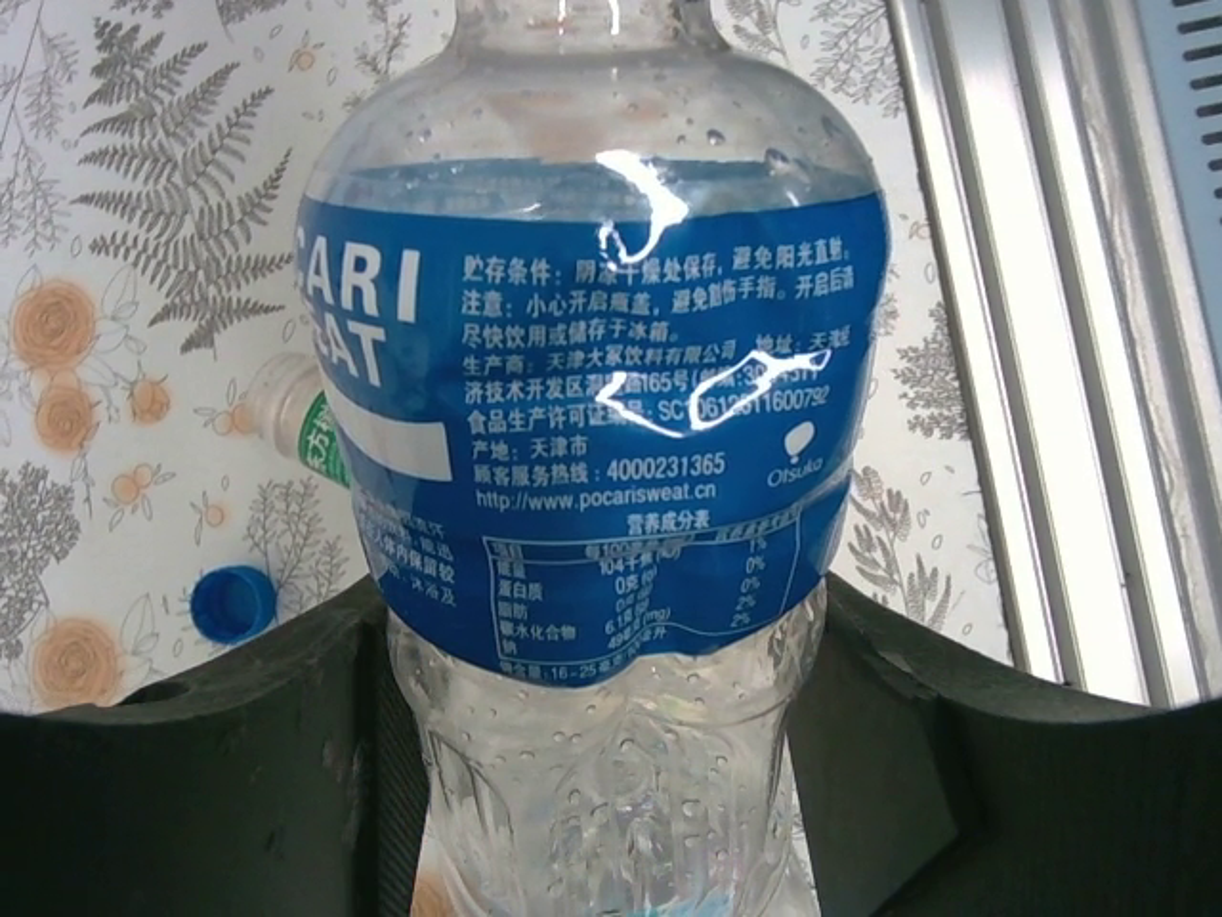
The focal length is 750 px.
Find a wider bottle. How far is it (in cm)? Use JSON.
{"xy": [592, 243], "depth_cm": 5.8}
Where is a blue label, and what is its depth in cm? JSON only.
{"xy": [600, 419], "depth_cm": 6.3}
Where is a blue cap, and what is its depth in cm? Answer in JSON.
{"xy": [235, 597], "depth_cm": 30.6}
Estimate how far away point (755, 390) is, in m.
0.065
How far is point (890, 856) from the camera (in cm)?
8.0
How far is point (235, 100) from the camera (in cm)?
32.2
